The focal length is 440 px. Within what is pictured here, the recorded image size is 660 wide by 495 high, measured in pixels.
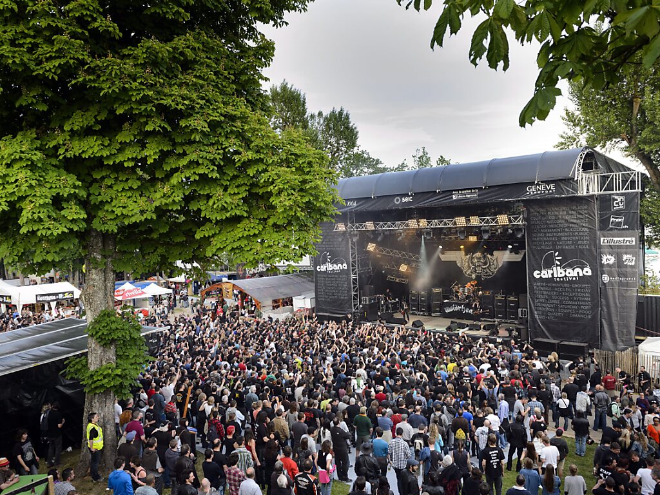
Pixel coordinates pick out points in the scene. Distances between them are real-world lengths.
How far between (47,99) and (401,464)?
28.5 ft

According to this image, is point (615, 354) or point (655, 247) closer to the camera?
point (615, 354)

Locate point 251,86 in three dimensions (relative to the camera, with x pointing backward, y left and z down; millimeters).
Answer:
(-8883, 1587, -3259)

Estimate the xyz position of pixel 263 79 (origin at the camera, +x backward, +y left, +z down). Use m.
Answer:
(-8.95, 1.36, -3.43)

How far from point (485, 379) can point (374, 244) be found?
50.8ft

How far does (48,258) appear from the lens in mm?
7004

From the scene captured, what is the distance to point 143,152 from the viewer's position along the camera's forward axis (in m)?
7.39

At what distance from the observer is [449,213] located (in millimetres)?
21016

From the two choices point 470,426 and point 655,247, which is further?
point 655,247

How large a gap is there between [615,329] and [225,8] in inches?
634

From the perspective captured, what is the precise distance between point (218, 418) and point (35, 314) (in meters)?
20.8

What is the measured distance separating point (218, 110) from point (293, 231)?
96.4 inches

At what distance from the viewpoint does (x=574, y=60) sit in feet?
8.38

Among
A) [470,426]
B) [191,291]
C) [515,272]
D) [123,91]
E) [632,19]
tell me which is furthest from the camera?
[191,291]

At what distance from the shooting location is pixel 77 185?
292 inches

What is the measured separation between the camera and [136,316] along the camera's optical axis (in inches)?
368

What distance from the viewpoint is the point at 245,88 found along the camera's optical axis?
896 cm

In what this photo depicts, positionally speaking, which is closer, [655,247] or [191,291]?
[655,247]

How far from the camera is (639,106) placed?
69.7 feet

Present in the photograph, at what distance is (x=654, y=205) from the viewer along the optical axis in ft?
71.8

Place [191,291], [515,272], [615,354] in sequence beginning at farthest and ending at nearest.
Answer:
[191,291] > [515,272] > [615,354]

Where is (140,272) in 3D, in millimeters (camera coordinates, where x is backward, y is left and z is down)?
(-8430, 3650, 490)

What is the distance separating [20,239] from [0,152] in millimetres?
1417
